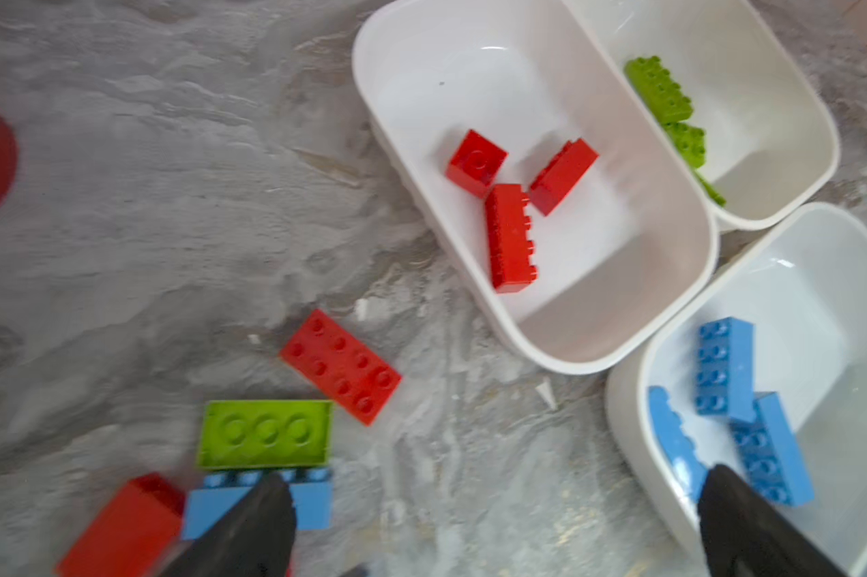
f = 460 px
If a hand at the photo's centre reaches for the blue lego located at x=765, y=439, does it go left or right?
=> right
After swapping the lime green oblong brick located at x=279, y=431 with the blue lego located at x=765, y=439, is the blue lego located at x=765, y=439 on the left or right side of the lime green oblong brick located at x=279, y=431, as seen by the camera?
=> left
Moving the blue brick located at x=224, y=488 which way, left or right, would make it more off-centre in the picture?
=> left
